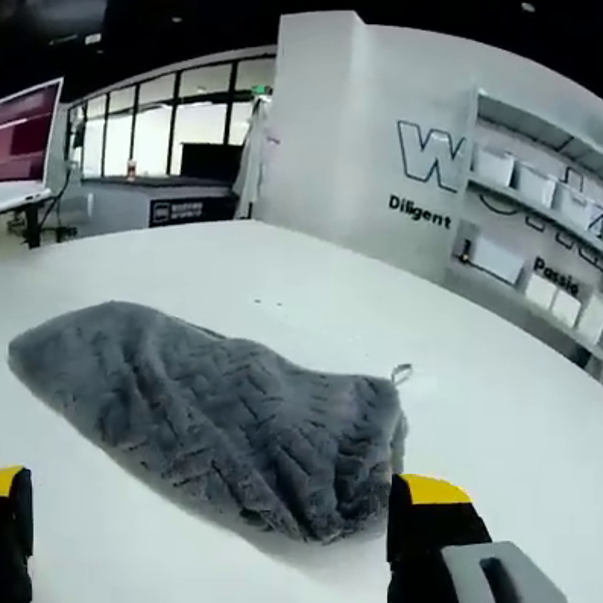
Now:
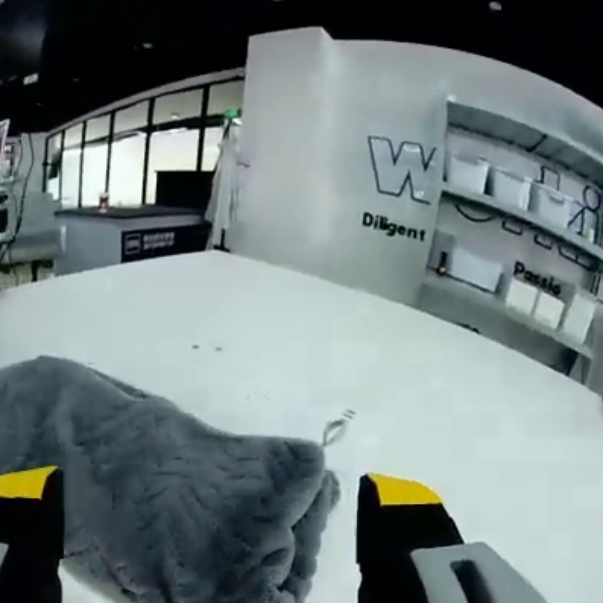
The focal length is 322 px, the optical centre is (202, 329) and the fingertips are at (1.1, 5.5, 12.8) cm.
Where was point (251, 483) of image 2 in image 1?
[347, 409]
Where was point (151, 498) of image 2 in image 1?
[262, 423]
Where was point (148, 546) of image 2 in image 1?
[265, 467]
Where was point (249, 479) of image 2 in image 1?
[345, 406]
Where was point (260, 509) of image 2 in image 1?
[355, 432]
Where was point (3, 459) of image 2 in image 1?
[90, 396]
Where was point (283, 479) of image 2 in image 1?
[368, 409]
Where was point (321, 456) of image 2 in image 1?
[396, 392]
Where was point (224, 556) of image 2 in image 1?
[335, 470]
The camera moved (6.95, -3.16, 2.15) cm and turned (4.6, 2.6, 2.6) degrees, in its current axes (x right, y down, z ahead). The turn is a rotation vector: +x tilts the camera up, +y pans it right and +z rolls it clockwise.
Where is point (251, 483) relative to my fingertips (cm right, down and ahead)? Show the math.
Same point in image 1: (347, 409)
Lens distortion: too large to triangulate
Depth ≈ 20.5 cm
Right of the camera ≈ 3.4 cm
Down from the camera ≈ 10.8 cm
Offset = (right, down, depth) − fingertips = (3.4, 10.8, 20.5) − (1.1, 5.5, 12.8) = (2.3, 5.3, 7.7) cm
Between the fingers? no
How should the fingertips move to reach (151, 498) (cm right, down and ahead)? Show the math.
Same point in image 1: (262, 423)
Lens distortion: too large to triangulate
Depth ≈ 18.9 cm
Right of the camera ≈ -3.4 cm
Down from the camera ≈ 11.1 cm
Offset = (right, down, depth) − fingertips = (-3.4, 11.1, 18.9) − (1.1, 5.5, 12.8) = (-4.5, 5.6, 6.1) cm
Between the fingers? no
